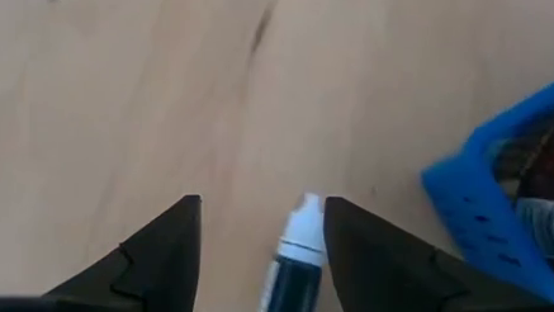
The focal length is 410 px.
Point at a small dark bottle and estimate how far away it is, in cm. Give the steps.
Pixel: (294, 273)
Edges: (275, 256), (320, 267)
Span in the image = sqrt((320 - 275)**2 + (267 - 256)**2) = 46 px
Actual span ~ 1.7 cm
Depth = focal length * actual span / span in the image = 410 * 1.7 / 46 = 15.2 cm
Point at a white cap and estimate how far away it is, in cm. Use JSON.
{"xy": [302, 247], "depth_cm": 15.5}
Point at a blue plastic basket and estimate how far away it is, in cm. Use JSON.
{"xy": [472, 203], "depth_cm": 13.2}
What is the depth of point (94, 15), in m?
0.175
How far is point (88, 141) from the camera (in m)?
0.165
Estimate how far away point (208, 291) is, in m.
0.159
